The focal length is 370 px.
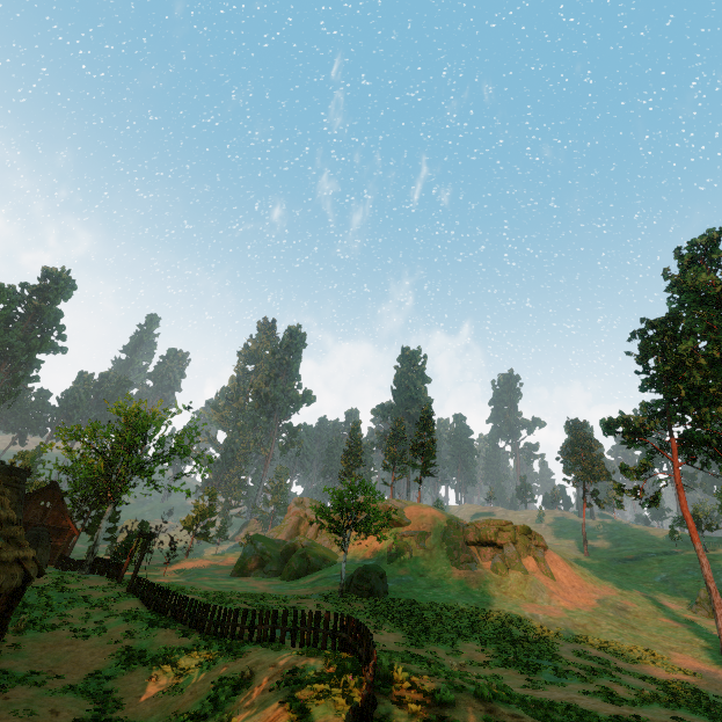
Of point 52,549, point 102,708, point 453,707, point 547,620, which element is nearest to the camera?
point 453,707

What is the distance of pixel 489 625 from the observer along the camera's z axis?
94.4 ft

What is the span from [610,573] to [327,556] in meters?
41.1

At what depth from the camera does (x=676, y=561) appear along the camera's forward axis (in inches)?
2191

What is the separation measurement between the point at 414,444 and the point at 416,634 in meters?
36.7

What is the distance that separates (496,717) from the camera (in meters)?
8.94

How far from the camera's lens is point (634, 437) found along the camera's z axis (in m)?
37.9

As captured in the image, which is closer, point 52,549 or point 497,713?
point 497,713

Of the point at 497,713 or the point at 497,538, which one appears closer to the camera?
the point at 497,713

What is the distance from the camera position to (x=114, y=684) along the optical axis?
14.9 meters

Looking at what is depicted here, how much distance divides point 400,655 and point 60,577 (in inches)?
961

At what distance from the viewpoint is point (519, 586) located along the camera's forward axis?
124 ft

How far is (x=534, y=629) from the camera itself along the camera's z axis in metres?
28.8

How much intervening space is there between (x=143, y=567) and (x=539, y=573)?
54.5 metres

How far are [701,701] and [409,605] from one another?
19.2 metres

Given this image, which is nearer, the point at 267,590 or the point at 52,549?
the point at 267,590

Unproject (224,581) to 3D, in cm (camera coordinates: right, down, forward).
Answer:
(-1534, 2480, 4156)

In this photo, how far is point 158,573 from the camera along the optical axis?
4870 cm

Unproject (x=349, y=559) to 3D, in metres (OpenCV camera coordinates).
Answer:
(-1.47, 25.43, 47.32)

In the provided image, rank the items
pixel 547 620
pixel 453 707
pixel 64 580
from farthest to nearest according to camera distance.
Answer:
pixel 547 620
pixel 64 580
pixel 453 707

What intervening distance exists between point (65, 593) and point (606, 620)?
1667 inches

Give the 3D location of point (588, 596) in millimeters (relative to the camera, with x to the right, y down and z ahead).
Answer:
(23820, 24744, 38741)

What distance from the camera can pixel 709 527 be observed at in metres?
61.4
